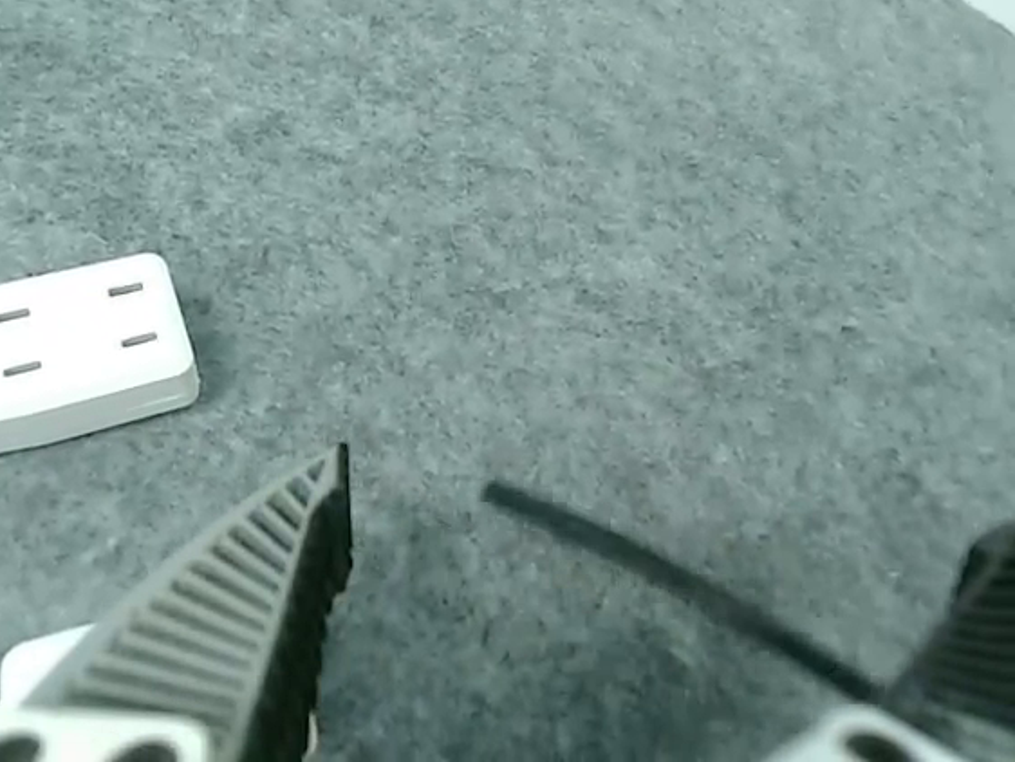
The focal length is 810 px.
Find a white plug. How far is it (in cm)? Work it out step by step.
Location: (53, 356)
Opposite edges: (15, 283), (54, 440)
Size in pixels = sqrt((54 - 15)**2 + (440 - 283)**2) = 162 px
Actual size ~ 3.3 cm
Distance = focal length * actual size / size in pixels = 810 * 3.3 / 162 = 16.5 cm
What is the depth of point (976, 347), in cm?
26.2
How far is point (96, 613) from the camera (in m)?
0.16
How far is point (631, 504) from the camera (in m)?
0.20
